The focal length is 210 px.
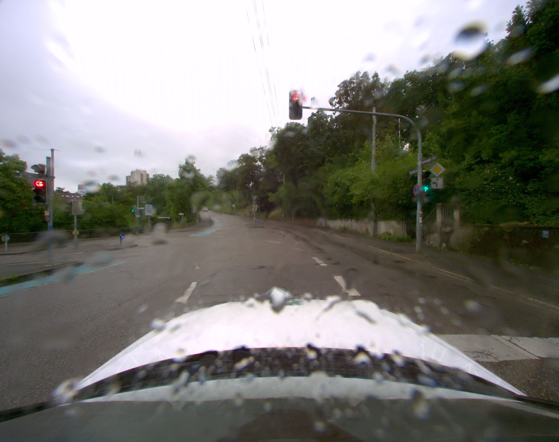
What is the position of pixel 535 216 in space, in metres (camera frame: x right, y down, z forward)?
(7.31, -0.10, 6.07)

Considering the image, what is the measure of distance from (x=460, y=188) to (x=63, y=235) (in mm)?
32519

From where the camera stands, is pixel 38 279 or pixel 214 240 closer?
pixel 38 279

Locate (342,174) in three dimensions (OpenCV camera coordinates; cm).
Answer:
(548, -408, 1929)

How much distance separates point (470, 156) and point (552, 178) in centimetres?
224

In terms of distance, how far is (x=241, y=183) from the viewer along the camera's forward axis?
181ft

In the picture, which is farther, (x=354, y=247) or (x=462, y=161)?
(x=354, y=247)

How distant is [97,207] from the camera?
23.4 m

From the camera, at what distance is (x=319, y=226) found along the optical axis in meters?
27.7

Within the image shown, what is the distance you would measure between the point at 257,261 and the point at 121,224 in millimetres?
25039

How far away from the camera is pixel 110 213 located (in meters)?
24.1

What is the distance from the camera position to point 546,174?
6045mm

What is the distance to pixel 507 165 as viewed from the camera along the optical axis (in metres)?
7.16

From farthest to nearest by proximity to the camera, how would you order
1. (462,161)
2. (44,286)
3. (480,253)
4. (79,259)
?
(79,259) > (462,161) > (480,253) > (44,286)

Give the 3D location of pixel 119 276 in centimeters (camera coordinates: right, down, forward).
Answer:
(-481, 164, 614)

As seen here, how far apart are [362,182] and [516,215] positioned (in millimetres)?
9706

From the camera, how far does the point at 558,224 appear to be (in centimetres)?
554

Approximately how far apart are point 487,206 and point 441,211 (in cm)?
211

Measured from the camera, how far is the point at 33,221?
21.4 m

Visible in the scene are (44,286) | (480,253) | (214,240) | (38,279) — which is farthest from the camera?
(214,240)

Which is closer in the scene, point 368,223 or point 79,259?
point 79,259

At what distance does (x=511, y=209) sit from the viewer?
22.2ft

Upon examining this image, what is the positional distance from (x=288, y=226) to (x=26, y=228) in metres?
28.8
